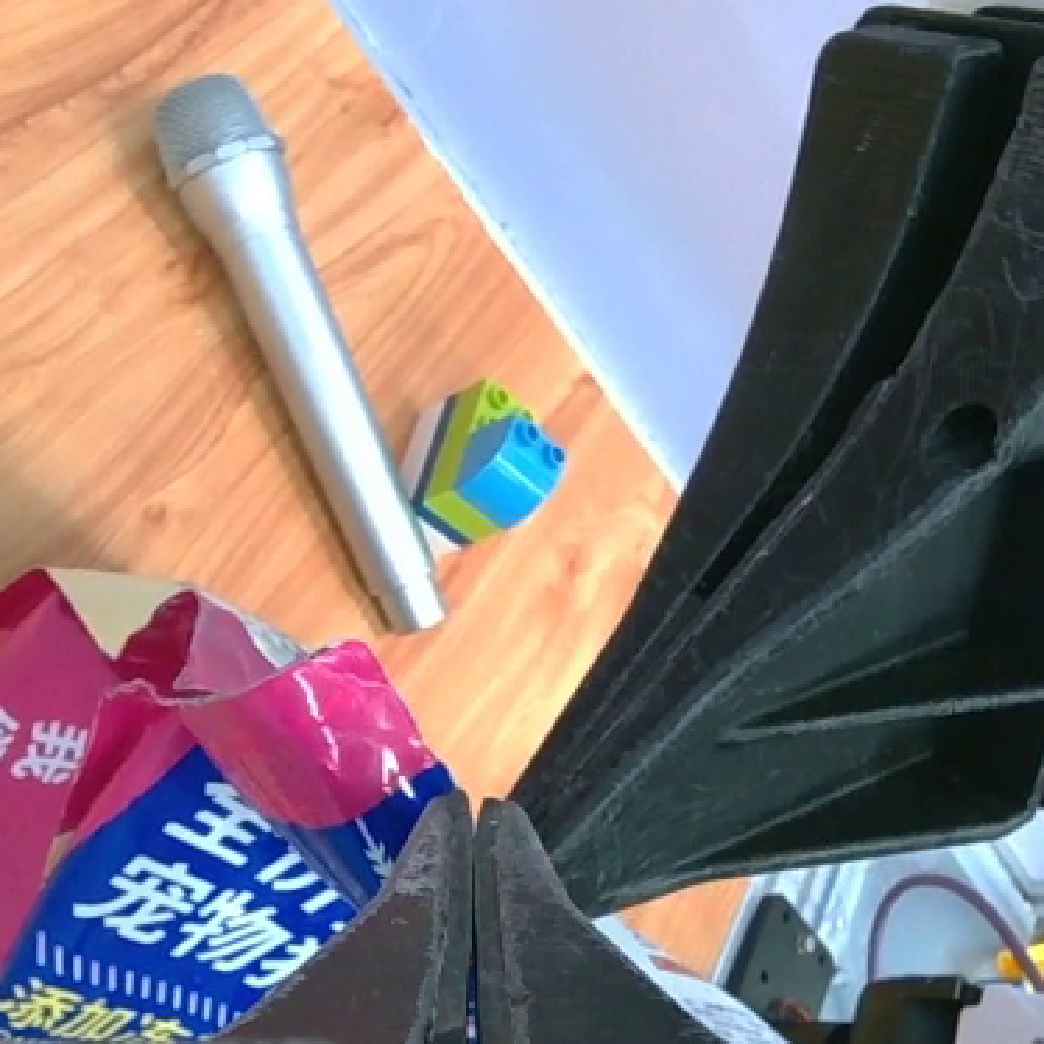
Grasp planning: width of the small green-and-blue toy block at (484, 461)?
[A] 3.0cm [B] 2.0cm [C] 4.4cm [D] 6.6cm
[D] 6.6cm
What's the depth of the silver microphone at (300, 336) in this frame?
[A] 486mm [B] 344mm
[A] 486mm
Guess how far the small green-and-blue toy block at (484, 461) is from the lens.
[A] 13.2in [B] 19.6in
[B] 19.6in
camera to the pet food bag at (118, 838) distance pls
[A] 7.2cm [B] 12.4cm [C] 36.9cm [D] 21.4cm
[D] 21.4cm
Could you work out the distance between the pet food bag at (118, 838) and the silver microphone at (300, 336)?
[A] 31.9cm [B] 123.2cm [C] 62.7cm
[A] 31.9cm
